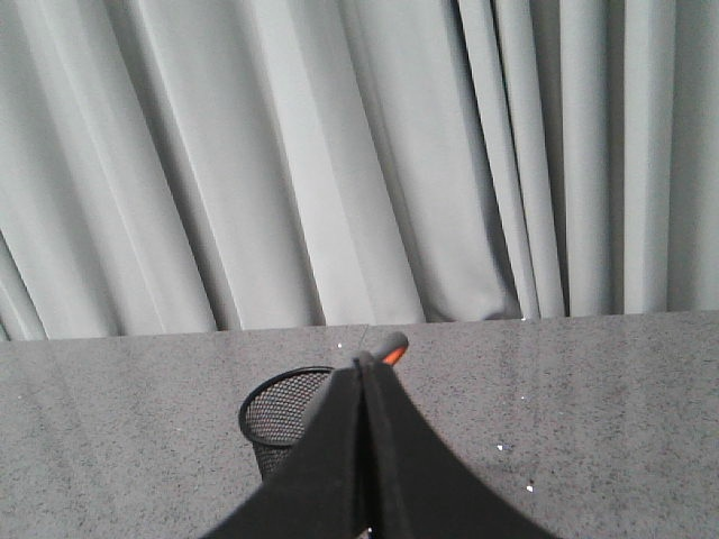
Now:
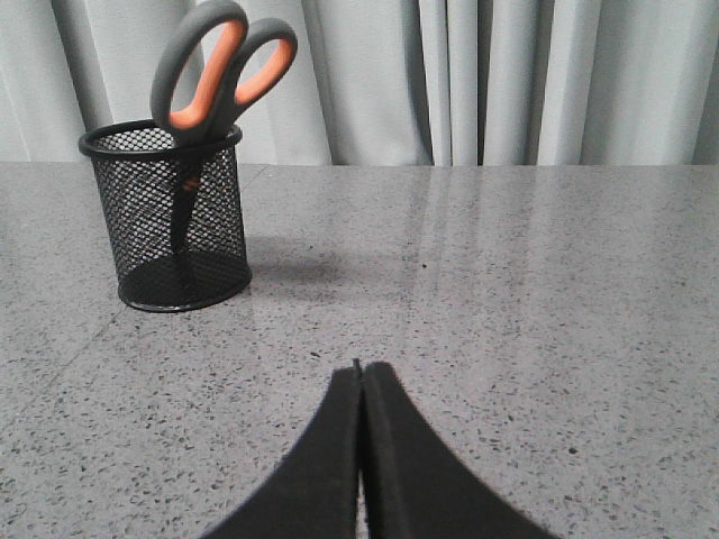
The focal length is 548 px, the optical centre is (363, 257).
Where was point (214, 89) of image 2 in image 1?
hidden
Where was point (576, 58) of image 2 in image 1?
[652, 217]
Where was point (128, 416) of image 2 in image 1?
out of view
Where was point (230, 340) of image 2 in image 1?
out of view
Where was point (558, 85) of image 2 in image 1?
[637, 240]
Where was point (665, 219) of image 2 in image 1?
out of view
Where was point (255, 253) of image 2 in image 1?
hidden
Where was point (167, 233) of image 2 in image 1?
hidden
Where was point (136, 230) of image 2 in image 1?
hidden
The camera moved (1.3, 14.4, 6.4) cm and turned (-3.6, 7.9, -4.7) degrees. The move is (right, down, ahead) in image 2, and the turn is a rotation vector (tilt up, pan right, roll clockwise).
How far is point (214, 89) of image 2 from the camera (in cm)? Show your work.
In image 1: hidden, so can't triangulate
Depth ~ 26.7 cm
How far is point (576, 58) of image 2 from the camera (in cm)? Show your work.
In image 1: (652, 217)
Lens distortion: small
Corrected for the turn = (652, 217) rotated by (3.6, -7.9, 4.7) degrees = (566, 205)
Shift in y = 205 - 58 = 147 px
Pixels from centre = 205 - 257 = -52 px
Depth = (focal length * move down - pixels from centre * move ahead) / shift = (548 * 14.4 - (-52) * 6.4) / 147 = (7891.2 - (-332.8)) / 147 = 8224 / 147 = 55.9 cm
